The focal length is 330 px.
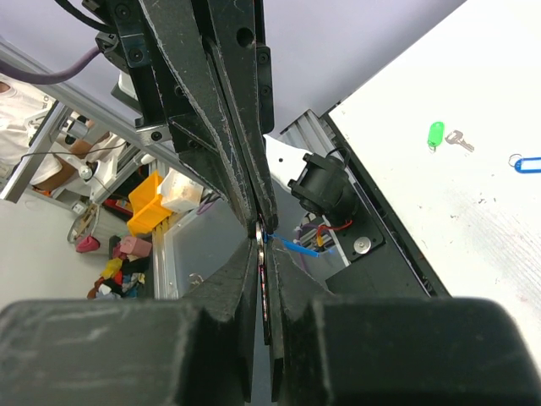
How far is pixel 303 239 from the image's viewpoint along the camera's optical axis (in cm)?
62.8

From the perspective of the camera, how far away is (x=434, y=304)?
33mm

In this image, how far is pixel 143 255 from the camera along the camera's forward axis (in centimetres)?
252.0

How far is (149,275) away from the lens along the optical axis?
243.3 centimetres

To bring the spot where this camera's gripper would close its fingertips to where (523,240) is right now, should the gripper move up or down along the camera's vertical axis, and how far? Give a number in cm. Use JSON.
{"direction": "down", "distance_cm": 3.1}

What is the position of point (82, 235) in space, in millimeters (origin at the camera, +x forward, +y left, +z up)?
(2515, 1419, -257)

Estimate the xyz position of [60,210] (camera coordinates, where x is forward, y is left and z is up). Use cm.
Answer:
(264.0, 166.8, -6.7)

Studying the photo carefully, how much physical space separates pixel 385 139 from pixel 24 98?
1.19 metres

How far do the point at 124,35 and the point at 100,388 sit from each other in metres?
0.16

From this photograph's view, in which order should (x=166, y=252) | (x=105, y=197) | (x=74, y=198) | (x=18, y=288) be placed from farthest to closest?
(x=74, y=198) → (x=18, y=288) → (x=105, y=197) → (x=166, y=252)

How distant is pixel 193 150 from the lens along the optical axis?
0.18 m

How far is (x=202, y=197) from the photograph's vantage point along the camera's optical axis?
899 mm

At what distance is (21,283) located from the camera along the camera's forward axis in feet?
6.81

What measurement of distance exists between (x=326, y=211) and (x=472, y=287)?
0.22 meters

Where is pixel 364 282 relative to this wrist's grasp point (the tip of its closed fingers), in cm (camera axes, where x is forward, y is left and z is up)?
(37.4, -15.4, -10.8)

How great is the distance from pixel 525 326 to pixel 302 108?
57.9 cm

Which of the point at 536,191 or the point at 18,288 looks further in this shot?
the point at 18,288

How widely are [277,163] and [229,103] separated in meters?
0.37

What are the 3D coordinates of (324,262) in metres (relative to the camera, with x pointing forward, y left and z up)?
(0.587, -0.098, -0.107)

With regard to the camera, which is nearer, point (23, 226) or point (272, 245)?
point (272, 245)

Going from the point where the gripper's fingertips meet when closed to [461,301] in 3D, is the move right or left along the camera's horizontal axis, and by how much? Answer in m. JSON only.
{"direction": "right", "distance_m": 0.023}

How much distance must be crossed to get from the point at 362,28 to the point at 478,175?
15.12 inches

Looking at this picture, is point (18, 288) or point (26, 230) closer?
point (18, 288)

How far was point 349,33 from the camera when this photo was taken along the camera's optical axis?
67.3 cm

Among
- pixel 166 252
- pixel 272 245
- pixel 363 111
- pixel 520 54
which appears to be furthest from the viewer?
pixel 166 252

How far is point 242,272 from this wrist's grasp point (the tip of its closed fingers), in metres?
0.05

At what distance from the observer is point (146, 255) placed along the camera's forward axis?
8.328ft
